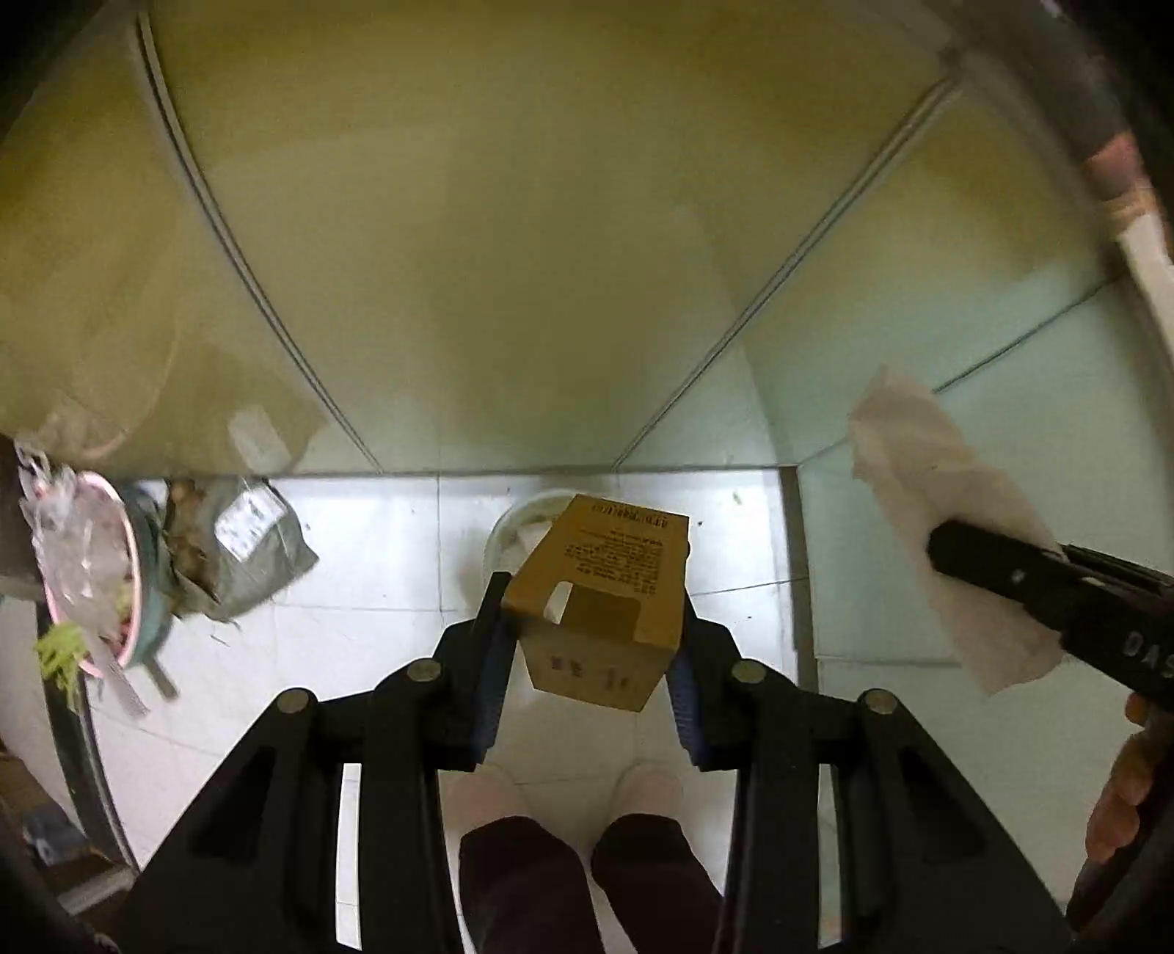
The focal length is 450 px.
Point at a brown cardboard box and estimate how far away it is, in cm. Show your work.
Location: (606, 588)
Edge pixels: (509, 581), (684, 620)
Size in pixels = sqrt((684 - 509)**2 + (620 - 581)**2) = 179 px
Actual size ~ 4.0 cm
Depth = focal length * actual size / size in pixels = 450 * 4.0 / 179 = 10.1 cm
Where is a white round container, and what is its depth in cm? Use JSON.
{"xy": [515, 522], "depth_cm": 55.8}
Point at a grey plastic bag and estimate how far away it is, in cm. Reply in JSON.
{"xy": [235, 544], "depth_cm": 50.7}
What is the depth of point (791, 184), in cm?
18.4
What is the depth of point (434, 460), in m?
0.587
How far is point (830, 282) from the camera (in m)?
0.267
